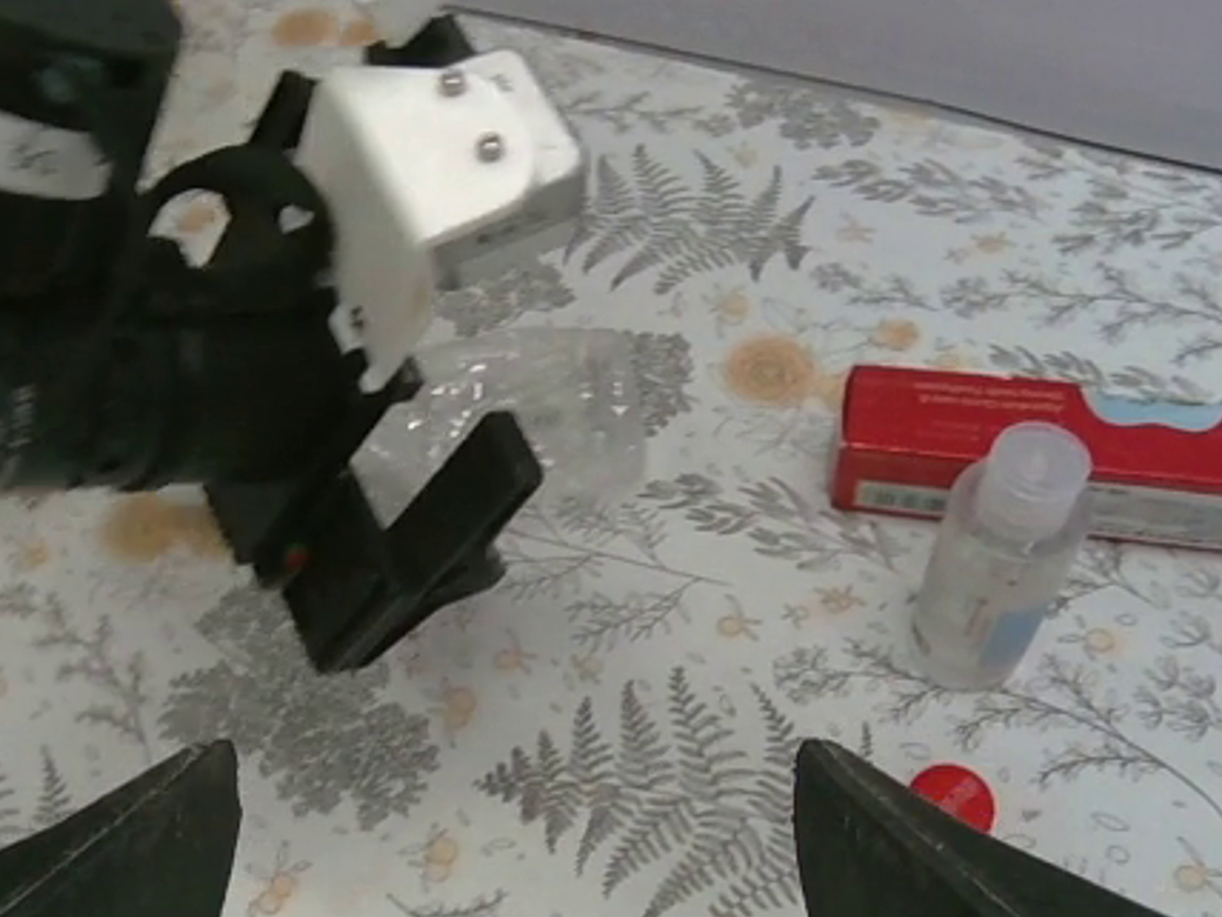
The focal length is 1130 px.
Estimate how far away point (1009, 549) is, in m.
0.33
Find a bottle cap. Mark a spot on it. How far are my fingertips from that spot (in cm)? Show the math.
Where the fingertips would meet: at (513, 768), depth: about 14.9 cm
Bottle cap: at (1032, 475), depth: about 31.6 cm
Ahead = object depth - fingertip depth = 31.6 - 14.9 = 16.7 cm
Right of the fingertips: about 14.5 cm
Down from the fingertips: about -6.1 cm
Distance = sqrt(ahead^2 + right^2 + down^2) = sqrt(16.7^2 + 14.5^2 + (-6.1)^2) = 22.9 cm
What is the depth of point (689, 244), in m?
0.54
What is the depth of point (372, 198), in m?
0.24
